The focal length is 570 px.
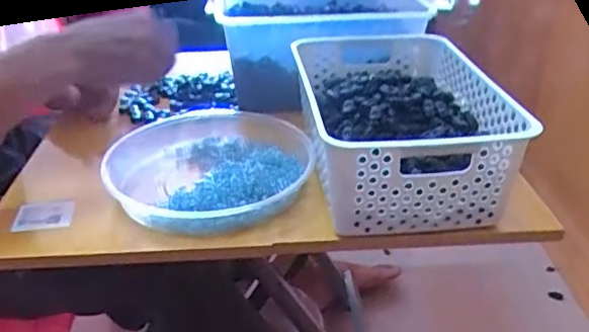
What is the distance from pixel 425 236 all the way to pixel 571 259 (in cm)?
77.1

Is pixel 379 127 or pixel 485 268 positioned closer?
pixel 379 127

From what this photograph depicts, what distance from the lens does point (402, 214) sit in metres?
0.541

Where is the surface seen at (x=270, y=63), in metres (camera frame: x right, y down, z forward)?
(-0.030, -0.132, 0.736)

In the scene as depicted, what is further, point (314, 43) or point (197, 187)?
point (314, 43)

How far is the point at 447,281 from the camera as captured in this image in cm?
119.4

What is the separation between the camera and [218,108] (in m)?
0.772

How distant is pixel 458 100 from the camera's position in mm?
679

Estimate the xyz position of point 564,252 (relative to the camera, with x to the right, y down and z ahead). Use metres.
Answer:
(0.566, 0.181, 1.204)

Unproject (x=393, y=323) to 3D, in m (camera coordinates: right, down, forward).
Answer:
(0.202, 0.322, 1.174)

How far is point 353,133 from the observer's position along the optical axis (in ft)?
2.027

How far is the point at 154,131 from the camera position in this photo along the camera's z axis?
694 millimetres

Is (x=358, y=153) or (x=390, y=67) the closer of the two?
(x=358, y=153)

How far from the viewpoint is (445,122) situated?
625mm

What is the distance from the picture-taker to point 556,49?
122.1 centimetres

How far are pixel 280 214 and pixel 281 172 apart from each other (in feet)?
0.157

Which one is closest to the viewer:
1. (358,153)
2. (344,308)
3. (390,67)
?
(358,153)

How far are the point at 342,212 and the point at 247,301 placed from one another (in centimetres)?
31.5

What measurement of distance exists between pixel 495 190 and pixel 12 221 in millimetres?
490

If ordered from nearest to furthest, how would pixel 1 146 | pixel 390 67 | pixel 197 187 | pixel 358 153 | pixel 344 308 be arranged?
pixel 358 153
pixel 197 187
pixel 390 67
pixel 1 146
pixel 344 308

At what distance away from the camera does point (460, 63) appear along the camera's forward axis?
675 millimetres

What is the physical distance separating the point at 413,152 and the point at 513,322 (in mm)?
799

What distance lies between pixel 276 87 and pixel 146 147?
7.67 inches
